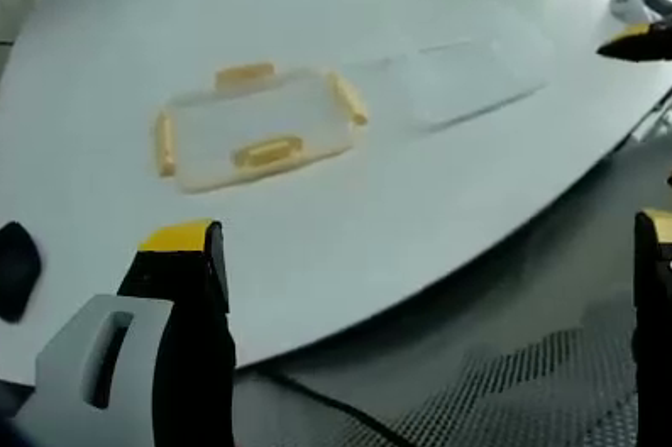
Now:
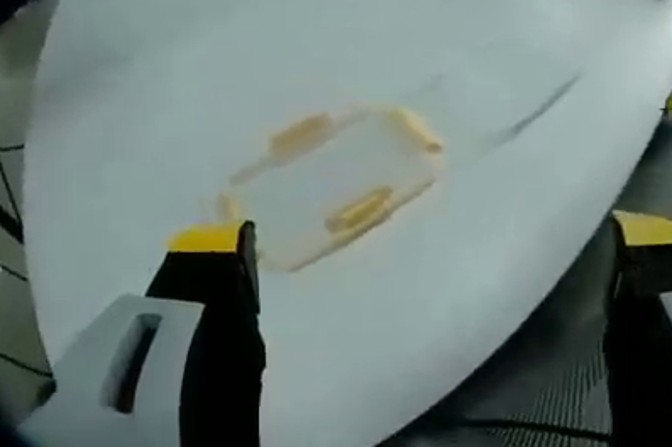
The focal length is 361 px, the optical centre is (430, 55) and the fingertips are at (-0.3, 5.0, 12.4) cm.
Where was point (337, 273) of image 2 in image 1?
[235, 206]
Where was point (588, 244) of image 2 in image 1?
[487, 252]
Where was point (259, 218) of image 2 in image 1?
[183, 138]
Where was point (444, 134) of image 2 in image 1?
[372, 109]
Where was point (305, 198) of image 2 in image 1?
[227, 133]
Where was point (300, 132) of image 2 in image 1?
[242, 74]
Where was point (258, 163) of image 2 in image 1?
[199, 93]
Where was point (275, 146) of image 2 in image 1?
[218, 82]
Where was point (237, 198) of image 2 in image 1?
[173, 118]
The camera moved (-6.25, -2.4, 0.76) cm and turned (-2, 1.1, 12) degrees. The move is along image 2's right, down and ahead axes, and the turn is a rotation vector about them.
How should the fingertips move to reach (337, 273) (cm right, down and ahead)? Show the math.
Same point in image 1: (235, 206)
Lens distortion: too large to triangulate
Estimated depth: about 23.0 cm
Right of the camera: about -7.1 cm
Down from the camera: about 16.5 cm
From the fingertips = (right, down, depth) - fingertips = (-7.1, 16.5, 23.0) - (-0.3, 5.0, 12.4) = (-6.8, 11.5, 10.6) cm
Is that point where the fingertips would close? no
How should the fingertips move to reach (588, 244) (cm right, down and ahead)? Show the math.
Same point in image 1: (487, 252)
Lens distortion: too large to triangulate
Estimated depth: about 25.9 cm
Right of the camera: about 13.6 cm
Down from the camera: about 16.4 cm
From the fingertips = (right, down, depth) - fingertips = (13.6, 16.4, 25.9) - (-0.3, 5.0, 12.4) = (13.9, 11.4, 13.5) cm
Is that point where the fingertips would close? no
